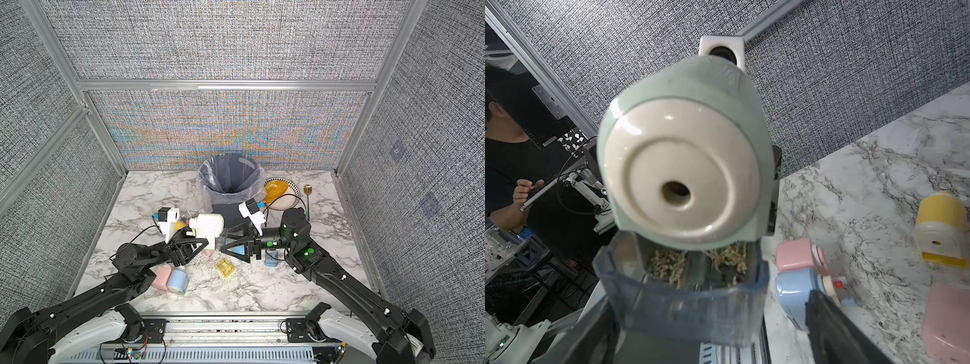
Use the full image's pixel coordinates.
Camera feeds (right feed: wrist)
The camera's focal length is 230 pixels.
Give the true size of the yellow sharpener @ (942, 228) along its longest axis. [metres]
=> approx. 0.100 m
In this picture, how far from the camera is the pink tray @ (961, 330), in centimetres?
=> approx. 22.5 cm
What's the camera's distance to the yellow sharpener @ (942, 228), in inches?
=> approx. 11.5 in
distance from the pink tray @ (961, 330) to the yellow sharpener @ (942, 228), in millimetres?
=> approx. 116 mm
